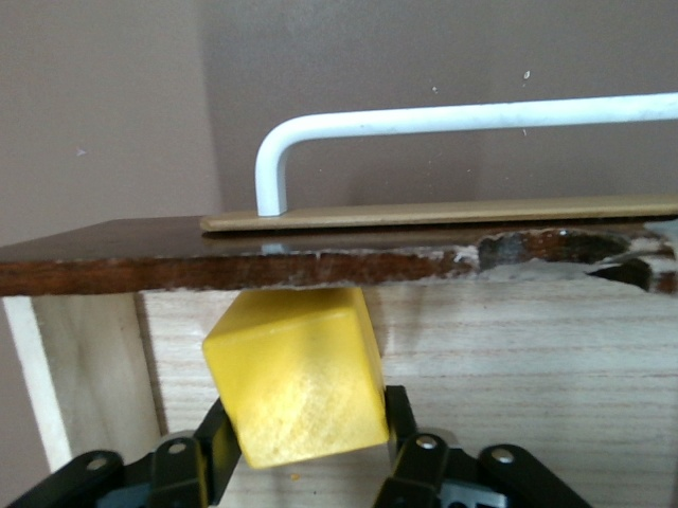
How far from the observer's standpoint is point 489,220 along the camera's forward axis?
0.361ft

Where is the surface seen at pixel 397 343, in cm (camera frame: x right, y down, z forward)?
(2.2, 3.5, 16.4)

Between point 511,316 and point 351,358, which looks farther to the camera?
point 511,316

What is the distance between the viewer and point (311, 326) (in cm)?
12.7

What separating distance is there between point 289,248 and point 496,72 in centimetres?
20.7

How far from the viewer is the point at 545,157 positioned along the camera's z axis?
0.251m

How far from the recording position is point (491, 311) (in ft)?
0.514

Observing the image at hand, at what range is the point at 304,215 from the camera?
0.122 m

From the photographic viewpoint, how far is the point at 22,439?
0.336 meters

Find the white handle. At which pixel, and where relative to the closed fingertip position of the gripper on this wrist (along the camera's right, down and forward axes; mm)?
[445, 121], offset (40, -98, -47)

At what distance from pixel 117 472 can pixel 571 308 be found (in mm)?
157

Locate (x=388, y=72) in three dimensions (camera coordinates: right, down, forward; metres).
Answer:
(0.028, -0.109, 0.243)

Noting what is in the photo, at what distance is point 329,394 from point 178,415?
0.090m

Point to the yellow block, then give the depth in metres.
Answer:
(298, 375), 0.131 metres

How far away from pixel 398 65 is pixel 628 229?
182mm

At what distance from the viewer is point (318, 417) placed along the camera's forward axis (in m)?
0.134

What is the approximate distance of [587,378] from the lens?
0.163m

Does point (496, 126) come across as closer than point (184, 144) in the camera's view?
Yes

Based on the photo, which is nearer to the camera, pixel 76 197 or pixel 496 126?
pixel 496 126
